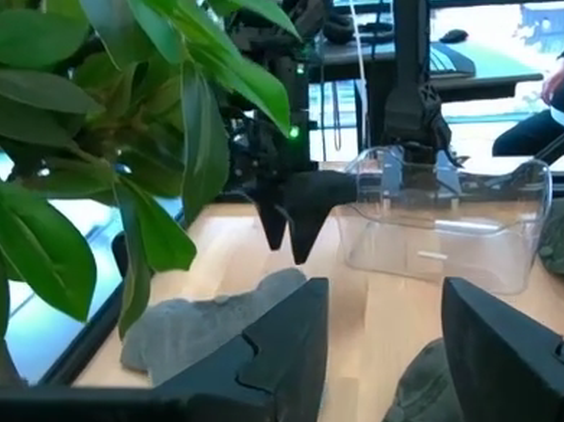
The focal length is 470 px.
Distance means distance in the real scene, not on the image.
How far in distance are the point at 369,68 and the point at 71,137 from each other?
1001mm

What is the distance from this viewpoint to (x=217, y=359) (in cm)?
6.7

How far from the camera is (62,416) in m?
0.037

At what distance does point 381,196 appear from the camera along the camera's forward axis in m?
0.739

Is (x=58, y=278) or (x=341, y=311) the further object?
(x=341, y=311)

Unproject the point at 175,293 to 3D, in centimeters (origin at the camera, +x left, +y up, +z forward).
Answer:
(13.4, -10.5, 61.4)

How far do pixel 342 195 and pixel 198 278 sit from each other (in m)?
0.279

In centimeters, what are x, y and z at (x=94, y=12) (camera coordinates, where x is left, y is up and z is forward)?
(5.0, 5.4, 13.3)

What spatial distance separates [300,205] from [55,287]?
307mm

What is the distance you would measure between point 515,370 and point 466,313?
0.72 inches

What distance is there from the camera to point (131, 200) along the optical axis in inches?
6.79

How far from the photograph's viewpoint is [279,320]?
0.080 metres

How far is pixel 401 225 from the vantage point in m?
0.542

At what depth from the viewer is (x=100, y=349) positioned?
1.770ft

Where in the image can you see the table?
(472,323)

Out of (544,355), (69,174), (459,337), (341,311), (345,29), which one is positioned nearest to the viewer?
(544,355)

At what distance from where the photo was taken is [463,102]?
1.141 meters

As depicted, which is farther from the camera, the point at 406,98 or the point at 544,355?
the point at 406,98
